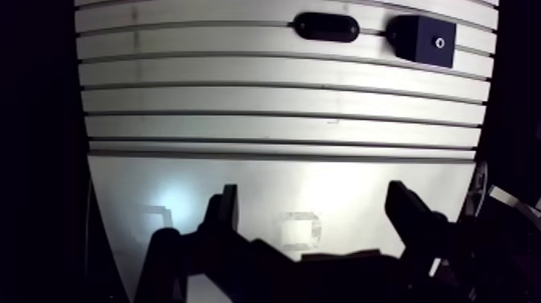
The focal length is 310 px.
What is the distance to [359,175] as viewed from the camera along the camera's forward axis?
21.76 inches

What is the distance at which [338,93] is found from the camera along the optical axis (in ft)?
1.650

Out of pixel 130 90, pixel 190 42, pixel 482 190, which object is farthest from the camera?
pixel 482 190

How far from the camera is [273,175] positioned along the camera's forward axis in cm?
55.0

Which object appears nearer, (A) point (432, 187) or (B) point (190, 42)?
(B) point (190, 42)

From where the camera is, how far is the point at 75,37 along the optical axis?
0.456 m

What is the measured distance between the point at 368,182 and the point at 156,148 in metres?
0.399

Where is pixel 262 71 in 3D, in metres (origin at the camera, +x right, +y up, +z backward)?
(0.007, 0.135, -0.489)

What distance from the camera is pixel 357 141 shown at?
53.6 centimetres

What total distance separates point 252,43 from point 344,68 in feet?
0.517

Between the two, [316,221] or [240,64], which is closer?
[240,64]

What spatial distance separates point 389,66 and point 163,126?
16.00 inches

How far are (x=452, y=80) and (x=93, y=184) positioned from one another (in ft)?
2.386

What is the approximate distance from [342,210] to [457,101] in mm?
317

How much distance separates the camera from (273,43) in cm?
47.0

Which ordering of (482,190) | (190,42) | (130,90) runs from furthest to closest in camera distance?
(482,190)
(130,90)
(190,42)

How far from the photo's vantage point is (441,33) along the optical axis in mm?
389

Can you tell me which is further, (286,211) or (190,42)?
(286,211)

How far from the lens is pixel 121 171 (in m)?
0.546

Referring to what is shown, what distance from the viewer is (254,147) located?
21.35 inches

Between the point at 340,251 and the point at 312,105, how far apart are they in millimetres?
326

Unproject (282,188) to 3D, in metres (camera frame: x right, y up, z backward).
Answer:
(0.043, -0.063, -0.562)

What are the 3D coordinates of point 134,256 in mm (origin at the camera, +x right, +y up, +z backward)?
(-279, -230, -631)
